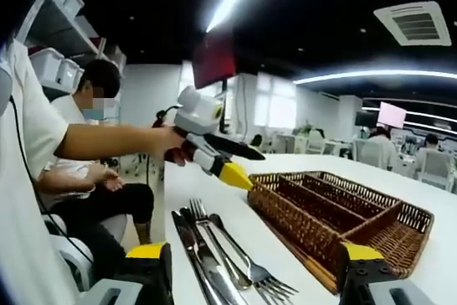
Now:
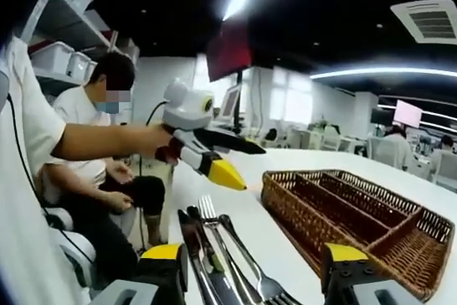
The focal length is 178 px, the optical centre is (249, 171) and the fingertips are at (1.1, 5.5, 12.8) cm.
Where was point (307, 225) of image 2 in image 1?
[290, 220]
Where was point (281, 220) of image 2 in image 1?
[266, 217]
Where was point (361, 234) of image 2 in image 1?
[340, 226]
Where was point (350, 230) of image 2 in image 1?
[330, 224]
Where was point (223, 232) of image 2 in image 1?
[214, 228]
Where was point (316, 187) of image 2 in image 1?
[298, 187]
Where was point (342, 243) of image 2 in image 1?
[321, 233]
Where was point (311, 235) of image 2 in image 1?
[294, 228]
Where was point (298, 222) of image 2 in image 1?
[281, 218]
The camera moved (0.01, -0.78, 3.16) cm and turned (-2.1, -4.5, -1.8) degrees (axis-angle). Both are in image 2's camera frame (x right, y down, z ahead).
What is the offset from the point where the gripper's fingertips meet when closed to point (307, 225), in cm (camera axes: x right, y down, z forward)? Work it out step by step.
In image 1: (290, 220)
Lens distortion: too large to triangulate
Depth ≈ 22.5 cm
Right of the camera ≈ 7.9 cm
Down from the camera ≈ 7.4 cm
From the fingertips = (right, down, depth) - fingertips = (7.9, 7.4, 22.5) - (1.1, 5.5, 12.8) = (6.8, 1.9, 9.7) cm
Would the fingertips close on that exact spot? no
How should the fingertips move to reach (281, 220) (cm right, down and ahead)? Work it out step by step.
In image 1: (266, 217)
Lens distortion: small
Corrected for the turn = (266, 217) rotated by (2.1, 4.5, 1.8) degrees = (279, 211)
Disparity in y = 211 - 220 = -9 px, too small to triangulate
Depth ≈ 28.6 cm
Right of the camera ≈ 5.3 cm
Down from the camera ≈ 8.3 cm
From the fingertips = (right, down, depth) - fingertips = (5.3, 8.3, 28.6) - (1.1, 5.5, 12.8) = (4.2, 2.8, 15.8) cm
Would the fingertips close on that exact spot? no
